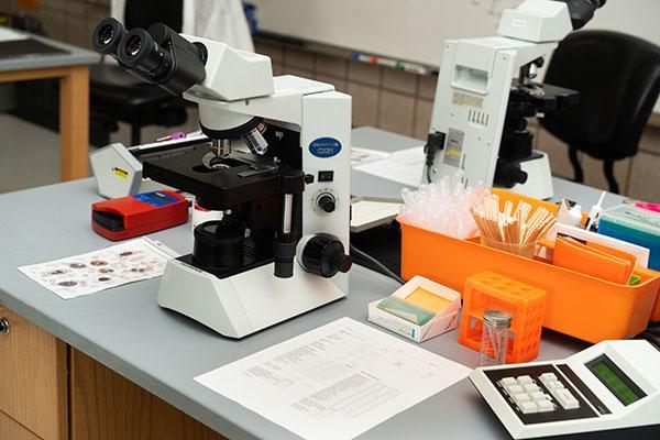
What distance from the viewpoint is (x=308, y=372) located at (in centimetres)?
132

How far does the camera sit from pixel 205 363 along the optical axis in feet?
4.35

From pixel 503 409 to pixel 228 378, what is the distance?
15.8 inches

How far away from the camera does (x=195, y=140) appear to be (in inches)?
75.2

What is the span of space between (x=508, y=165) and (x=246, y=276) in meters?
0.93

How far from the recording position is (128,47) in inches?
48.4

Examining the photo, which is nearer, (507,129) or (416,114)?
(507,129)

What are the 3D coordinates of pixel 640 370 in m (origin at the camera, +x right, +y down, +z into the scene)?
(0.44, 0.21, 1.22)

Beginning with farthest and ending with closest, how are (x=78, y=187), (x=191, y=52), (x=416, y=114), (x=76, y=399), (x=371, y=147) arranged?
1. (x=416, y=114)
2. (x=371, y=147)
3. (x=78, y=187)
4. (x=76, y=399)
5. (x=191, y=52)

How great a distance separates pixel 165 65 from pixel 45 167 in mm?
3628

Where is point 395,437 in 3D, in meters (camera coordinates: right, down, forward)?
(0.09, 0.29, 1.18)

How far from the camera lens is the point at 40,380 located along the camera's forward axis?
60.6 inches

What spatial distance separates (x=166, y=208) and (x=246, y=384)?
65cm

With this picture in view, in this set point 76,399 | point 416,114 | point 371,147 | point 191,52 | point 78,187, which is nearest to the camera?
point 191,52

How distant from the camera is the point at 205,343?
1389 millimetres

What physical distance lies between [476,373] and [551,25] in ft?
3.71

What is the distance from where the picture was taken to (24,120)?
5.39m

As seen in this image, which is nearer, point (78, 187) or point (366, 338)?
point (366, 338)

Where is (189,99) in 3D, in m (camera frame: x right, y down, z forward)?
(-0.22, -0.19, 1.35)

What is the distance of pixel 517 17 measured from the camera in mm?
2109

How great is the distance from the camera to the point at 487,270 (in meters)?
1.52

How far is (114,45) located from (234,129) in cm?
22

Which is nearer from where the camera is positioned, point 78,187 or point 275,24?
point 78,187
